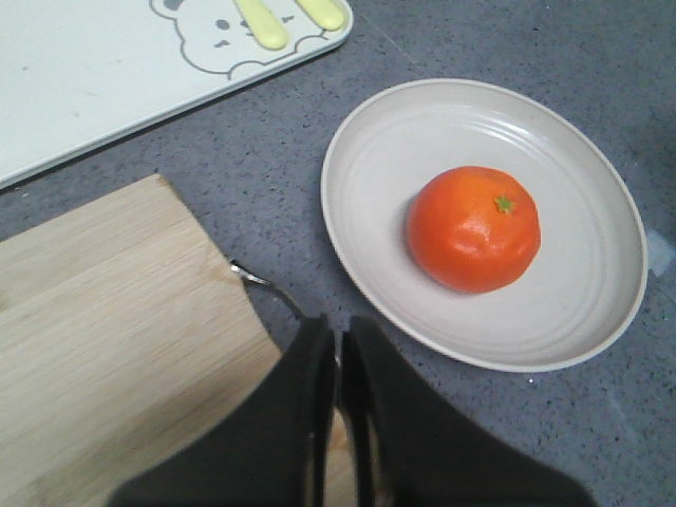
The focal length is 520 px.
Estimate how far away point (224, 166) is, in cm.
31.9
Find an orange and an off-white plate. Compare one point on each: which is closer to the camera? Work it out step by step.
Orange: at (472, 224), depth ≈ 26.5 cm
Off-white plate: at (571, 305), depth ≈ 31.4 cm
Compare the depths: 26.5 < 31.4
Answer: orange
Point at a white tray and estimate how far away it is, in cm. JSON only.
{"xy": [95, 71], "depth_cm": 33.0}
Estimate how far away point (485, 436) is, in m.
0.071
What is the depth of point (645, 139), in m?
0.402
